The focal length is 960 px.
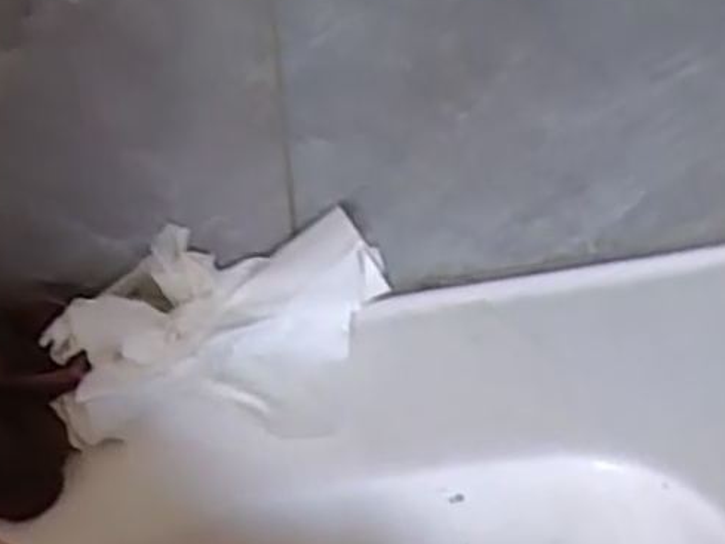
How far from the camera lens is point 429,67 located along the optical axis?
1.451 ft

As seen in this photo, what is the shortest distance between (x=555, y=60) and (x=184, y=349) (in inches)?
8.84

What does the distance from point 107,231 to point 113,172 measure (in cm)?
3.3

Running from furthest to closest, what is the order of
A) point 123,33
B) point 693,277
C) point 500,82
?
point 693,277 → point 500,82 → point 123,33

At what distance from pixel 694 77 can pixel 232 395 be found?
10.75 inches

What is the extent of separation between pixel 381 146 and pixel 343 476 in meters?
0.16

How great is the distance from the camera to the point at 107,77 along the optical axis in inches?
16.65

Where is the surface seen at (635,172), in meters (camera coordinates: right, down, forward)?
(0.142, -0.052, 0.509)

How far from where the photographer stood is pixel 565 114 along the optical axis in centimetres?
47.9

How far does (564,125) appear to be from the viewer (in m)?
0.48

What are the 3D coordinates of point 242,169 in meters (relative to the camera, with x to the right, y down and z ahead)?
(-0.058, -0.050, 0.463)

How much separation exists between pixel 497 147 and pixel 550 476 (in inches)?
6.38

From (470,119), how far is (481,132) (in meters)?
0.01

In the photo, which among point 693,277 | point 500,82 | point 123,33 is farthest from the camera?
point 693,277

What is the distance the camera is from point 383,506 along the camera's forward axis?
1.475 ft

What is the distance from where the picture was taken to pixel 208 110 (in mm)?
445

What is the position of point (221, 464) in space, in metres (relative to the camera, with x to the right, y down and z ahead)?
(-0.066, 0.090, 0.443)

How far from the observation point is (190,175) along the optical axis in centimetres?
46.0

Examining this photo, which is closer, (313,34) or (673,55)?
(313,34)

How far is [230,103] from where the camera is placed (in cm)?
44.3

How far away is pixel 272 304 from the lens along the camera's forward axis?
450 mm

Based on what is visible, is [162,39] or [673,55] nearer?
[162,39]

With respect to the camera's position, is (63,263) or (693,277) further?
(693,277)
